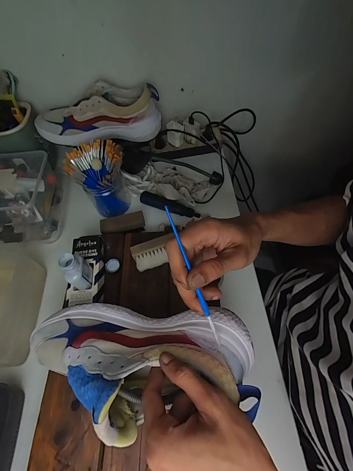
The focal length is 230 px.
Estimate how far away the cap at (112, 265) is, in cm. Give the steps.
Opposite edges: (104, 265), (120, 265)
True size across the line of sight ≈ 2.9 cm
Size in pixels = 120 − 104 = 16 px
Distance = focal length × true size ÷ size in pixels = 230 × 2.9 ÷ 16 = 41.7 cm
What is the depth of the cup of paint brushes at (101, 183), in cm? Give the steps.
Opposite edges: (105, 139), (105, 217)
True size across the line of sight ≈ 17.7 cm
Size in pixels = 217 − 139 = 78 px
Distance = focal length × true size ÷ size in pixels = 230 × 17.7 ÷ 78 = 52.2 cm
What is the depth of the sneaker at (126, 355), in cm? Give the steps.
Opposite edges: (31, 348), (254, 348)
True size across the line of sight ≈ 24.9 cm
Size in pixels = 254 − 31 = 223 px
Distance = focal length × true size ÷ size in pixels = 230 × 24.9 ÷ 223 = 25.7 cm
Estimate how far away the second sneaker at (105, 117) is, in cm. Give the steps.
Opposite edges: (34, 122), (160, 113)
True size across the line of sight ≈ 30.3 cm
Size in pixels = √((160 − 34)² + (122 − 113)²) = 126 px
Distance = focal length × true size ÷ size in pixels = 230 × 30.3 ÷ 126 = 55.3 cm
